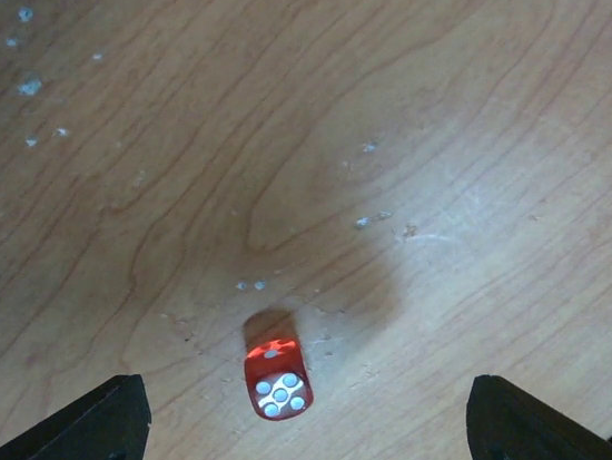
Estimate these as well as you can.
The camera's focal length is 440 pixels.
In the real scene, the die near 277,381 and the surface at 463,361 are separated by 6.0 cm, point to point.
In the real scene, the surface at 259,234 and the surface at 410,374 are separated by 6.3 cm, point to point.
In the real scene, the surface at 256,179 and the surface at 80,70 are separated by 4.8 cm, point to point.
